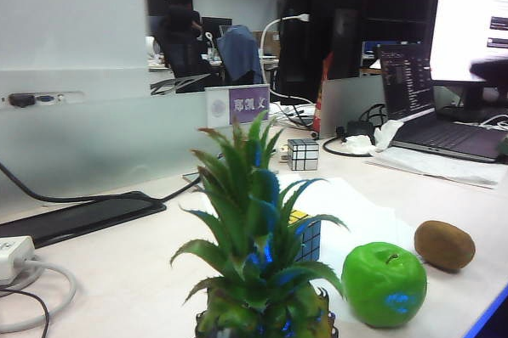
Input: Looking at this photo, which direction (right or left) should the gripper shift to avoid the pineapple?
Output: left
Input: For the apple to end up at the power strip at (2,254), does it shift right or left?
Output: left
Input: Getting the kiwi to the power strip means moving it which way on screen, right or left?
Output: left
